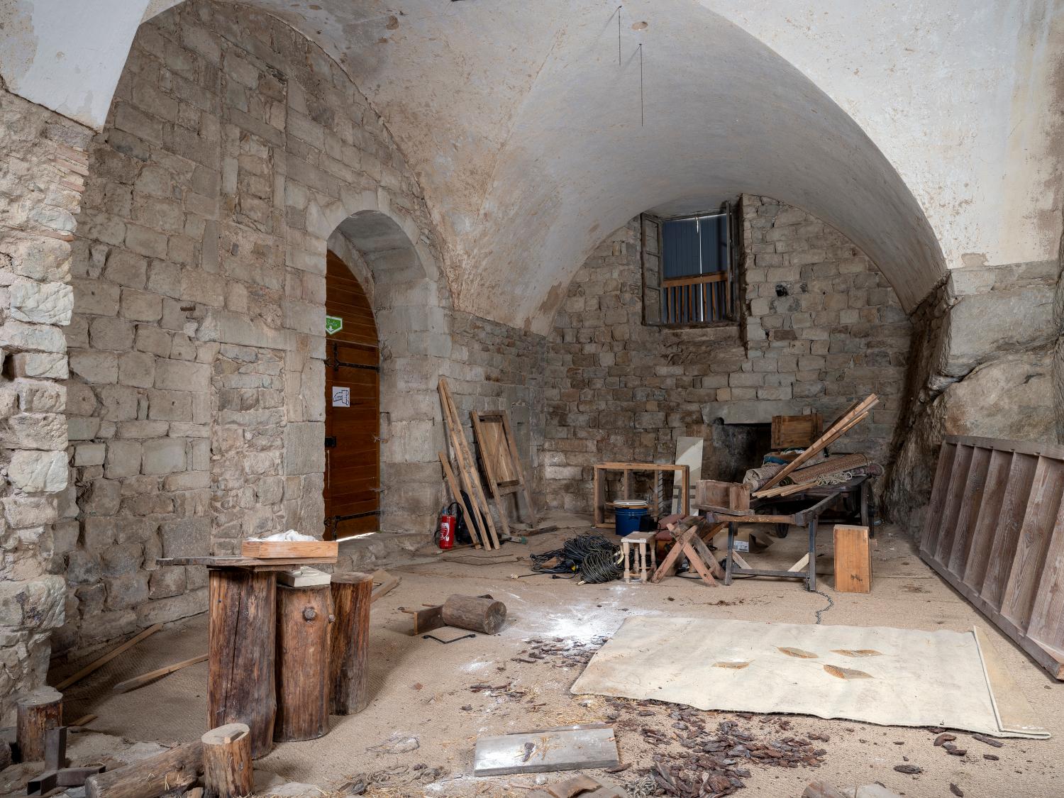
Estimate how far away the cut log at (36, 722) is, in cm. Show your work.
Endpoints: (40, 686), (40, 760)
Physical span ≈ 25.6 cm
Span in pixels = 760 − 686 = 74 px
Focal length ≈ 740 px
Depth = focal length × physical span ÷ span in pixels = 740 × 25.6 ÷ 74 = 256.0 cm
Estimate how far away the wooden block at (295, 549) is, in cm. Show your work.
Endpoints: (241, 550), (338, 550)
Physical span ≈ 35.7 cm
Span in pixels = 338 − 241 = 97 px
Depth = focal length × physical span ÷ span in pixels = 740 × 35.7 ÷ 97 = 272.4 cm
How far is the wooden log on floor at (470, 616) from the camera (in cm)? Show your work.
Endpoints: (442, 605), (504, 619)
Physical span ≈ 36.7 cm
Span in pixels = √((504 − 442)² + (619 − 605)²) = 64 px
Depth = focal length × physical span ÷ span in pixels = 740 × 36.7 ÷ 64 = 424.3 cm
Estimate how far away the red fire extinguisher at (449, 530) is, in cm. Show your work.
Endpoints: (451, 504), (444, 550)
Physical span ≈ 44.1 cm
Span in pixels = √((451 − 444)² + (550 − 504)²) = 47 px
Depth = focal length × physical span ÷ span in pixels = 740 × 44.1 ÷ 47 = 694.3 cm
